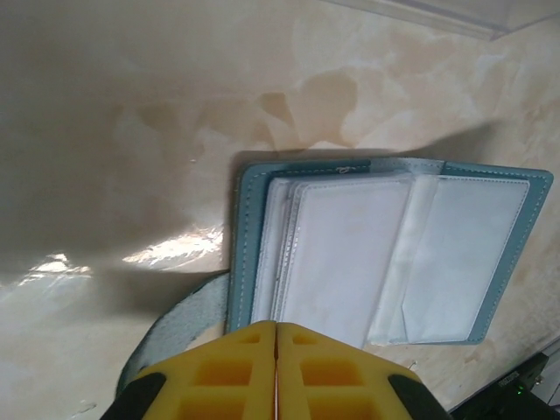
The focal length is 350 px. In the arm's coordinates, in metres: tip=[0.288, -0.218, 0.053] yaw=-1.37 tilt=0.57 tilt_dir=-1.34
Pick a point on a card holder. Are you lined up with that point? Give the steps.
Card holder: pixel (385, 254)
Where the gripper would land: (220, 272)
Gap right in the picture ≈ 0.072 m
Gap up in the picture ≈ -0.009 m (measured parallel to the ground, though from here the point appears above the landing spot)
Picture right, in the arm's axes = (cos(yaw), sin(yaw)) = (cos(-1.37), sin(-1.37)) = (0.199, -0.980)
Picture up, in the arm's axes = (-sin(yaw), cos(yaw)) = (0.980, 0.199)
Move = gap right × picture right + gap up × picture up = 0.072 × (0.199, -0.980) + (-0.009) × (0.980, 0.199) = (0.006, -0.072) m
Goal = tip + move = (0.288, -0.218) + (0.006, -0.072) = (0.294, -0.290) m
Distance to move = √(0.006² + (-0.072)²) = 0.072 m
Lined up (within 0.02 m)? 0.072 ≥ 0.02, so no
